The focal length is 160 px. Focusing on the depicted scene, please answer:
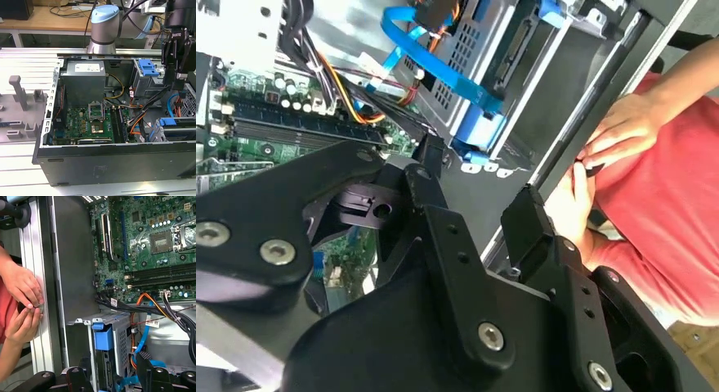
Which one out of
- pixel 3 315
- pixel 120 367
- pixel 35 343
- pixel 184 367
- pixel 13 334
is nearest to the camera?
pixel 120 367

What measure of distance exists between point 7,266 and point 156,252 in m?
0.471

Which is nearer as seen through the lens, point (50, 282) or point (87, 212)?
point (50, 282)

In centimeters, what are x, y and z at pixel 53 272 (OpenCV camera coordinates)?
(-7.1, -3.4, 26.0)

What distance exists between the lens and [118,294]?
372 millimetres

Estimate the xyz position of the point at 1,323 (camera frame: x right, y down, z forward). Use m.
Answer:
(-0.423, 0.132, 0.719)

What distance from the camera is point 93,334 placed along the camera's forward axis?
0.828 feet

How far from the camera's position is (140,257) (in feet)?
1.136

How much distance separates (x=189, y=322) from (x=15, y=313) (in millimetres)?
475

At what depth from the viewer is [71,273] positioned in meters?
0.299

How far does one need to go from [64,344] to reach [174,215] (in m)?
0.313

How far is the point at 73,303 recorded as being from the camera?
29.3 cm

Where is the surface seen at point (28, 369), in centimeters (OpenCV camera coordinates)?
(-71.2, 76.8, 165.4)

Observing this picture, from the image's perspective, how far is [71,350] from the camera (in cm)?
28.1

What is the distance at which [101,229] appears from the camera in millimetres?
386

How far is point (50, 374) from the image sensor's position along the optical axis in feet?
0.337

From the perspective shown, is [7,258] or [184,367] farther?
[7,258]

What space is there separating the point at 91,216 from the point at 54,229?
0.572 ft

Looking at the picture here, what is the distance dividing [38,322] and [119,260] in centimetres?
34.5

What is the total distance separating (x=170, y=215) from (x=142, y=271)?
120 millimetres

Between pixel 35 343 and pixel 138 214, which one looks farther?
pixel 35 343

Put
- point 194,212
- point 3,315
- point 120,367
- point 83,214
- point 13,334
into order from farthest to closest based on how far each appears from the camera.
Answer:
point 3,315 > point 13,334 > point 83,214 > point 194,212 > point 120,367

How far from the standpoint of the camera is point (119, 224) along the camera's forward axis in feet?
1.102
